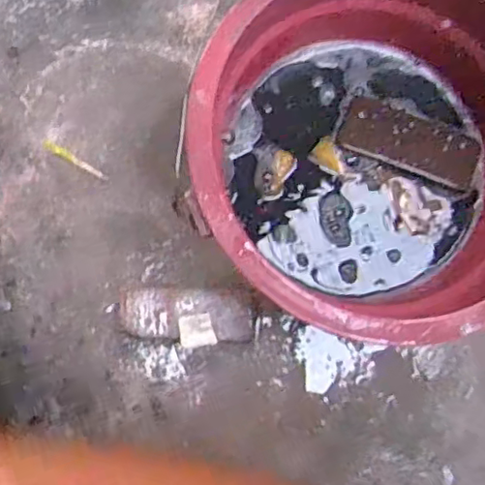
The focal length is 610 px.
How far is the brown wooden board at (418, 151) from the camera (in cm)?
49.9
